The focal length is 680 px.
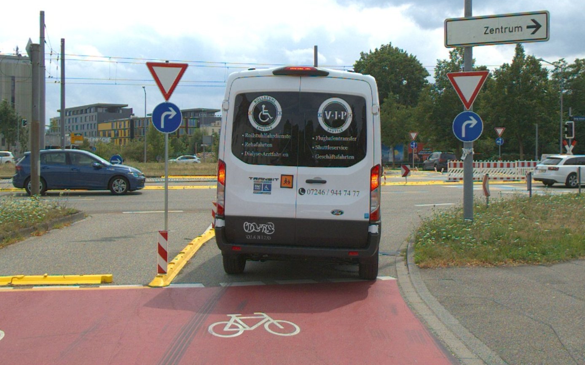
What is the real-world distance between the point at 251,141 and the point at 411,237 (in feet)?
19.5

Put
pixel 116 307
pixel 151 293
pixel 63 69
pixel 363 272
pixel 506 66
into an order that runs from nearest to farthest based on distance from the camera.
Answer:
1. pixel 116 307
2. pixel 151 293
3. pixel 363 272
4. pixel 63 69
5. pixel 506 66

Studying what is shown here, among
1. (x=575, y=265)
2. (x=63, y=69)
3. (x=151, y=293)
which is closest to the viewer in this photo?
(x=151, y=293)

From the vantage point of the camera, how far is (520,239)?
1065cm

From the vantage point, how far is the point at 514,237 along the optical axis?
11753 millimetres

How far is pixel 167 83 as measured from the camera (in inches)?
529

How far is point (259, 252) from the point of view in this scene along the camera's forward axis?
25.1 ft

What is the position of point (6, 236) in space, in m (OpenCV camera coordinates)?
(-4.69, 0.85, 11.23)

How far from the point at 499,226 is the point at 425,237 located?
1.46 metres

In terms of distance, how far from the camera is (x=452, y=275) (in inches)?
356

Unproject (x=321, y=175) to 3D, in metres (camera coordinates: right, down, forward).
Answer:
(0.33, -0.08, 7.67)

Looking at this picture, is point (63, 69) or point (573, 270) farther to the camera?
point (63, 69)

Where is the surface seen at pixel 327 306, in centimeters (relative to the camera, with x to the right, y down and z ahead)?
(37, 125, 725)

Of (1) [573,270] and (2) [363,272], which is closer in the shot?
(2) [363,272]

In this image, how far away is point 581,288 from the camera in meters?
7.96

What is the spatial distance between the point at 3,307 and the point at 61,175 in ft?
53.6

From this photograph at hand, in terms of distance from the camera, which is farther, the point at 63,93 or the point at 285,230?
the point at 63,93

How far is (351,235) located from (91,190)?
738 inches

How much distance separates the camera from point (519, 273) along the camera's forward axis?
360 inches

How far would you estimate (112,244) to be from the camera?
11.4 m

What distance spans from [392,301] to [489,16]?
25.8ft

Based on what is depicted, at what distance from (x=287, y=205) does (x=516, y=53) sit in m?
66.1

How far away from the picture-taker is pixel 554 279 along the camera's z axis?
864cm
